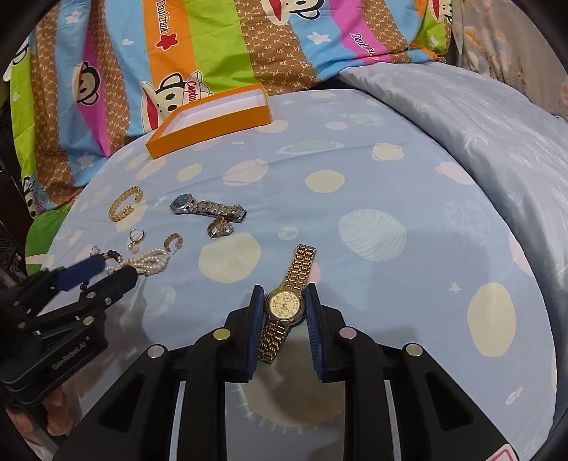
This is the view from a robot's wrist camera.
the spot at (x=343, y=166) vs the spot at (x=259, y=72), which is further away The farther one is the spot at (x=259, y=72).
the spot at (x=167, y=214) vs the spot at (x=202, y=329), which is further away The spot at (x=167, y=214) is deeper.
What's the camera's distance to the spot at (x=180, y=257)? I'd estimate 16.5 cm.
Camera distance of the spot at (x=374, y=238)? Roughly 14.7 cm.
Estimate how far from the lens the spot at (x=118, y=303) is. About 14.6 cm from the camera.
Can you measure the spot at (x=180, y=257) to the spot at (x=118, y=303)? Approximately 7.6 cm.
